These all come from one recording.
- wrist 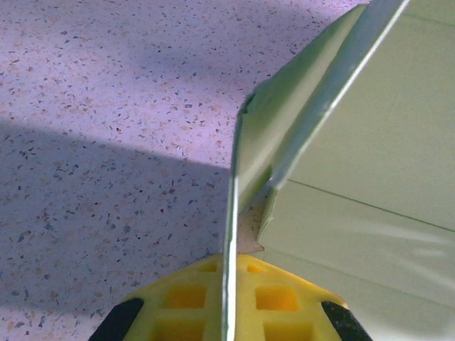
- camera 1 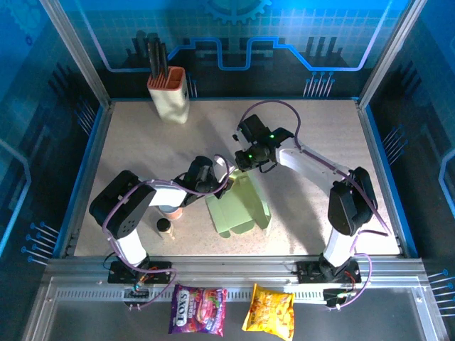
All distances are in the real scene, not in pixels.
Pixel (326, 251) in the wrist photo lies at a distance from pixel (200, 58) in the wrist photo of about six inches.
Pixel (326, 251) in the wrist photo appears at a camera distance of six inches.
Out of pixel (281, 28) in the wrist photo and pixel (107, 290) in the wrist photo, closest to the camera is pixel (107, 290) in the wrist photo.
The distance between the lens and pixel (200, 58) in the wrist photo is eight inches.
